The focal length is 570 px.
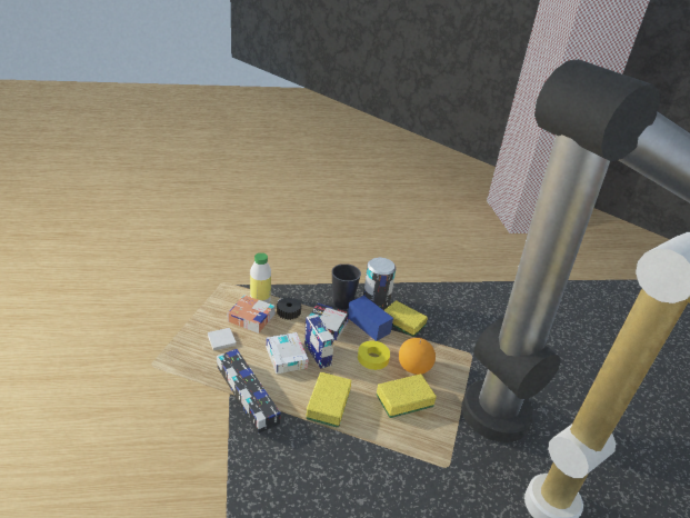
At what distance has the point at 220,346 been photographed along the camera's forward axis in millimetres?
1210

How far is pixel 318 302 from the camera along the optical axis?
4.510 feet

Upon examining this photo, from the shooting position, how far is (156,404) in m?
2.214

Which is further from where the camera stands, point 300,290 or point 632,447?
point 300,290

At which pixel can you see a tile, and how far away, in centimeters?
[221, 339], 122.6 centimeters

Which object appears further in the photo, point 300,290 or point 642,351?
point 300,290

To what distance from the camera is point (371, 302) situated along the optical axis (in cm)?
132.0

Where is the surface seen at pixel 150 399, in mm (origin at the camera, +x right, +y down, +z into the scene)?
(-773, 559, 2229)

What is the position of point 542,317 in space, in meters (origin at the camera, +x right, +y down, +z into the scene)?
(0.319, 0.094, 0.942)

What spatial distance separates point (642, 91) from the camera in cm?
71.2

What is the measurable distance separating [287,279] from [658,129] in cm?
231.6

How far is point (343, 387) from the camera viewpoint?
3.672ft

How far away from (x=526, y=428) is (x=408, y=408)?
21.8 centimetres

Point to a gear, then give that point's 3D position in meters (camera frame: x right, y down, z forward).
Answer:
(289, 308), at (-0.129, 0.114, 1.313)

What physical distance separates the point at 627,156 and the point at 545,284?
221 mm

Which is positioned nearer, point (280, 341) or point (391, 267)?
point (280, 341)

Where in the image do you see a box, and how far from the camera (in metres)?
(248,390), 1.083 metres

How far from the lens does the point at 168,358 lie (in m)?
1.177

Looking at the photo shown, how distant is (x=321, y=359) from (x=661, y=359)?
0.775m

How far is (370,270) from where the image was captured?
51.30 inches
